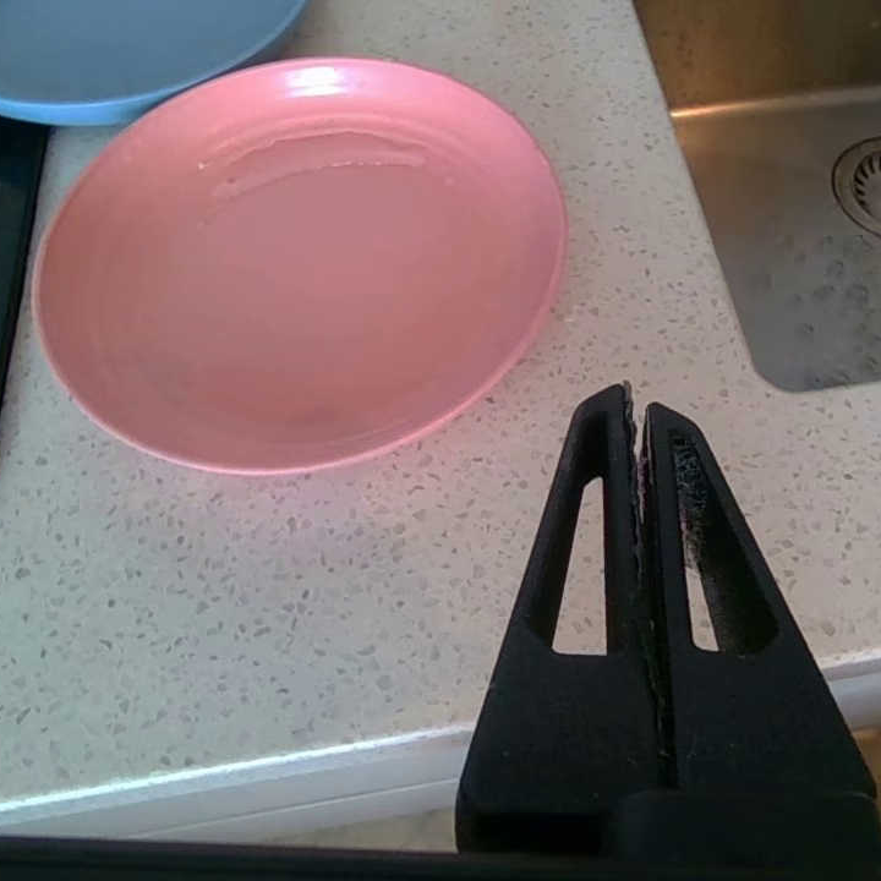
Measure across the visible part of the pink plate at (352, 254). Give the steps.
True span: about 20.2 cm
Endpoints: (38, 324), (564, 207)
Span in the image = sqrt((564 - 38)^2 + (324 - 207)^2) = 539 px
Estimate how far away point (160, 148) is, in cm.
35.1
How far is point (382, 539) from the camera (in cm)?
27.7
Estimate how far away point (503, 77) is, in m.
0.37
